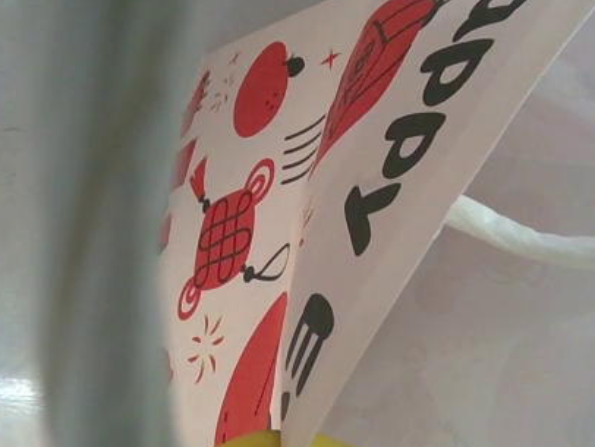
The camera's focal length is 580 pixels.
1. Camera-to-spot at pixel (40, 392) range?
29.9 cm
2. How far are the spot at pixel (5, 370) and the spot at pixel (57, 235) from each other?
7.9 cm
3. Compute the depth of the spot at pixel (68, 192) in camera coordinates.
27.6 cm
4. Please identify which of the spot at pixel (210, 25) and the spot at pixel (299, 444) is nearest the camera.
the spot at pixel (299, 444)
